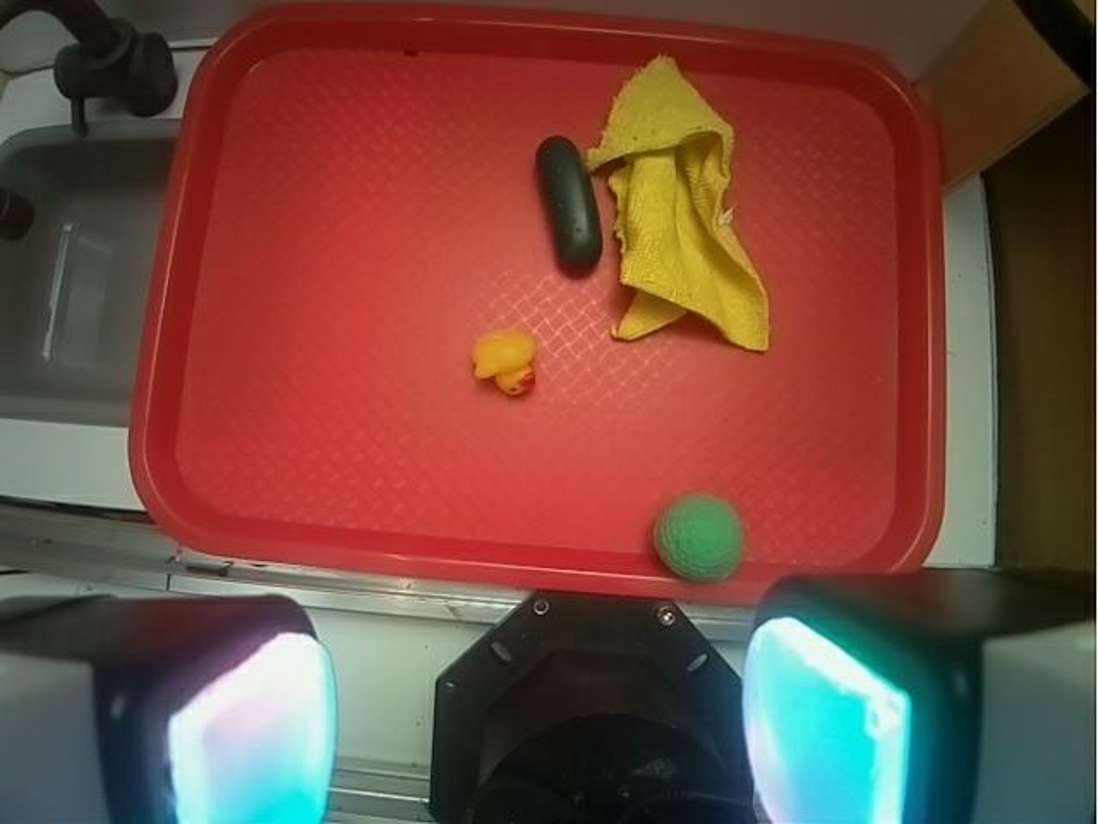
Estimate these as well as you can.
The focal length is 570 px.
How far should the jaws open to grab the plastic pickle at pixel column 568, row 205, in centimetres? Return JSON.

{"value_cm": 2.6}

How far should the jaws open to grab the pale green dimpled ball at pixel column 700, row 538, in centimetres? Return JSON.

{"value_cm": 4.1}

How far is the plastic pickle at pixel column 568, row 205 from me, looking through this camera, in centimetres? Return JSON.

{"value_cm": 28.4}

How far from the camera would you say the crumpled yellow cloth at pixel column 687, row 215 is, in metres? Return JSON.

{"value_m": 0.289}

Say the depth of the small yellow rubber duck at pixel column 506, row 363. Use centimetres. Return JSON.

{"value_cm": 28.0}

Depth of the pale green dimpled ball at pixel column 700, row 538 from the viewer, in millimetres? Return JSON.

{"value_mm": 257}

